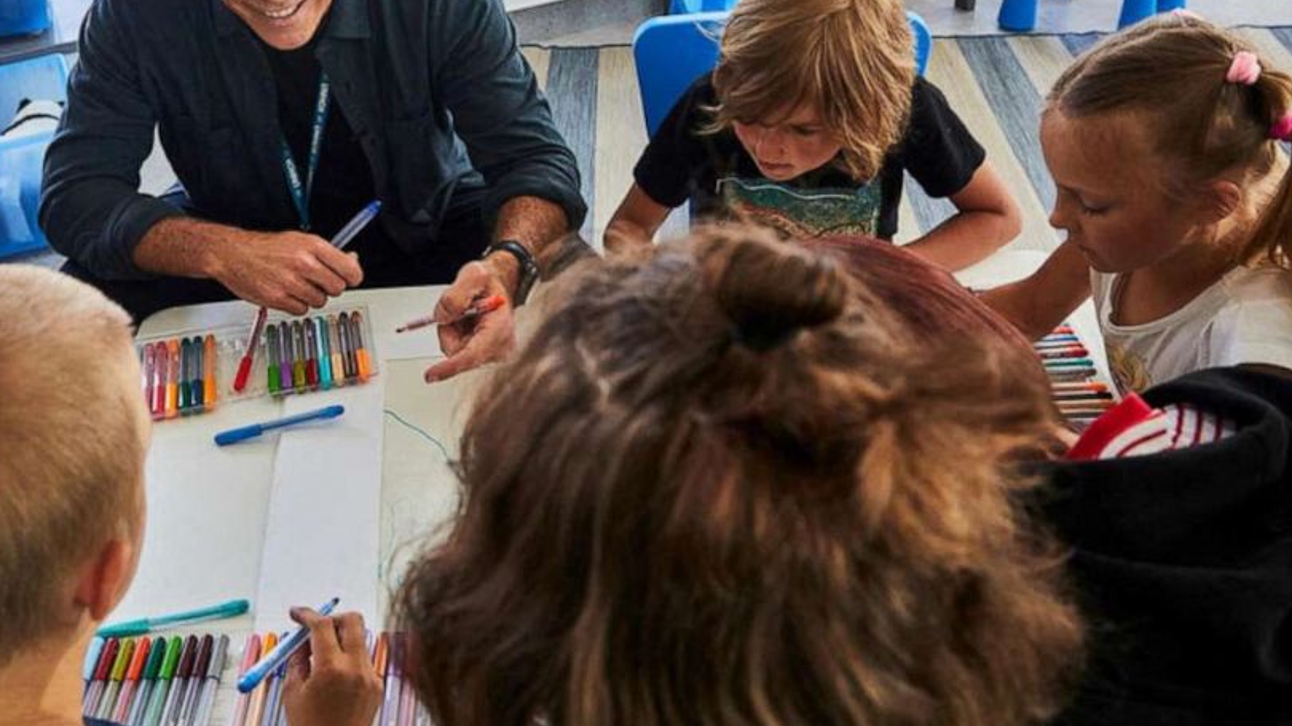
Q1. Give me the range from the camera to the pen holder container at column 270, row 369. Use feet.
A1. Approx. 5.6 feet

Q2. The colored marker at column 176, row 618, length end to end? Use feet.
A2. Approx. 0.4 feet

Q3. From where this photo was taken, how far away is the colored marker at column 176, row 618? Use feet.
A3. Approx. 4.9 feet

